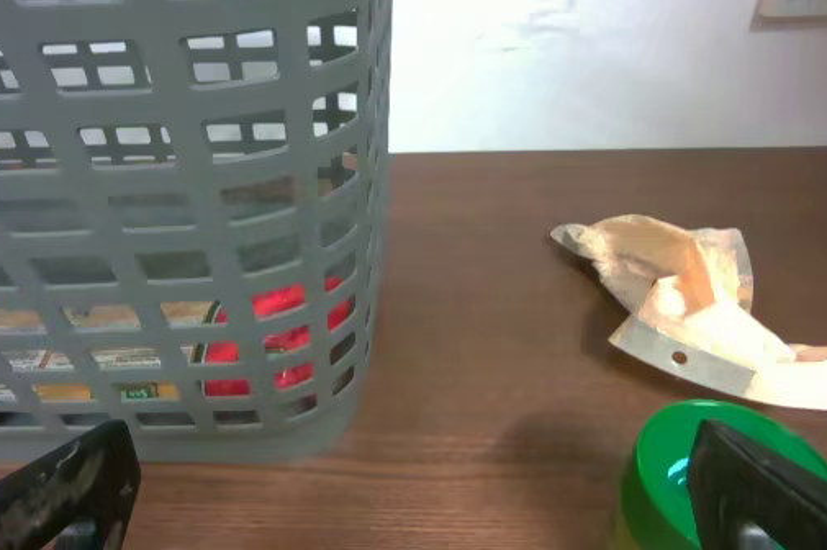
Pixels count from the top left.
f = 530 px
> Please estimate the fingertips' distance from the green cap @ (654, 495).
The gap is 11.4 cm.
